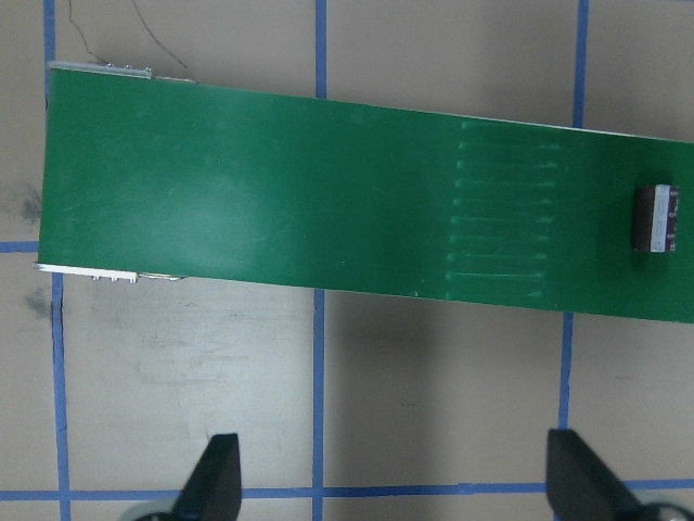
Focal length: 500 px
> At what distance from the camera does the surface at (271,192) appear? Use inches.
Approximately 15.7 in
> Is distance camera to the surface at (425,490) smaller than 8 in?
Nope
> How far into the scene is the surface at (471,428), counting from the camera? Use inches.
Approximately 19.5 in
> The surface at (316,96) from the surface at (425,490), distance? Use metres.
Approximately 0.396 m
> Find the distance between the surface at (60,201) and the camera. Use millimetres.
Approximately 385 mm
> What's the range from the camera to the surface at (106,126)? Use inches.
Approximately 15.2 in
